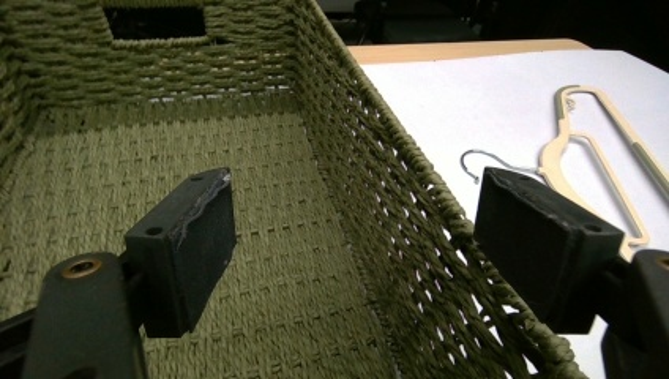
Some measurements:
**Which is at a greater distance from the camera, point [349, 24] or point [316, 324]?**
point [349, 24]

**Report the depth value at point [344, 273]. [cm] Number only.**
24.0

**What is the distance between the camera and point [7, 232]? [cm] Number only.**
23.7

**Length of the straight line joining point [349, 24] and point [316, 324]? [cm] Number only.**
146.1

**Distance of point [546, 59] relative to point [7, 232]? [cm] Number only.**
69.8

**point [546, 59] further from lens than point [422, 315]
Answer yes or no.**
yes

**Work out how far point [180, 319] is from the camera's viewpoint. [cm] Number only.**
7.5

